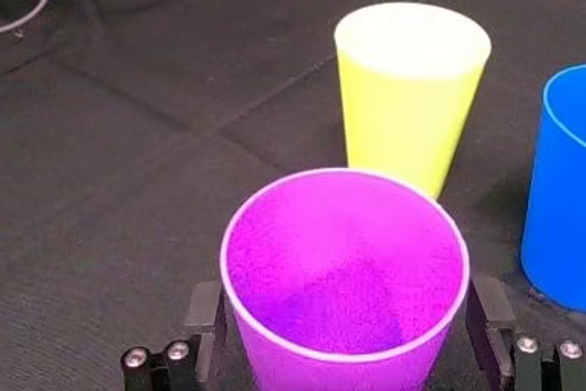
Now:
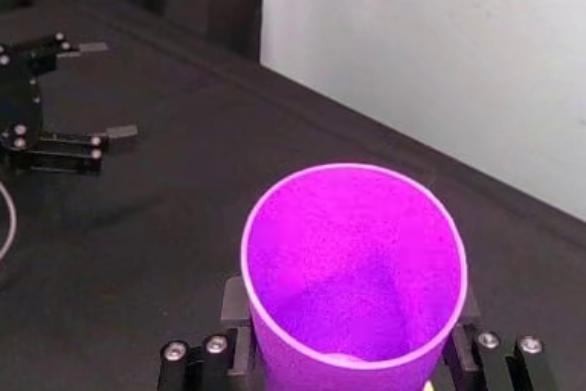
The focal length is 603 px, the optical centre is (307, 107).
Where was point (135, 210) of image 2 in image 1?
[166, 1]
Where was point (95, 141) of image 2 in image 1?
out of view
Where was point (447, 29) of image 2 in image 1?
out of view
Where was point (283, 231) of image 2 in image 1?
moved
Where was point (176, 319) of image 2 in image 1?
[215, 71]
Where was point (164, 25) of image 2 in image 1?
out of view
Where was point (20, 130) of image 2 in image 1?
out of view
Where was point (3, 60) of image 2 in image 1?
out of view
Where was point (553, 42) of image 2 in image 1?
out of view
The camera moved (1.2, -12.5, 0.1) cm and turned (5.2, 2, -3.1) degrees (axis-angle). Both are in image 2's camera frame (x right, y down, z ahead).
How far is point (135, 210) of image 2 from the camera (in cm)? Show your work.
Same point in image 1: (166, 1)
Lens distortion: small
With the camera's turn undone = (166, 1) rotated by (-5.2, -2, 3.1) degrees = (150, 48)
Shift in y = 48 - 210 = -162 px
Pixels from centre = 48 - 107 = -59 px
Depth = (focal length * move down - pixels from centre * move ahead) / shift = (603 * (-12.5) - (-59) * 0.1) / (-162) = (-7537.5 - (-5.9)) / (-162) = -7531.6 / (-162) = 46.5 cm
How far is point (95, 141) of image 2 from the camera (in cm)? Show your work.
Same point in image 1: out of view, so can't triangulate
Estimated depth ≈ 35.9 cm
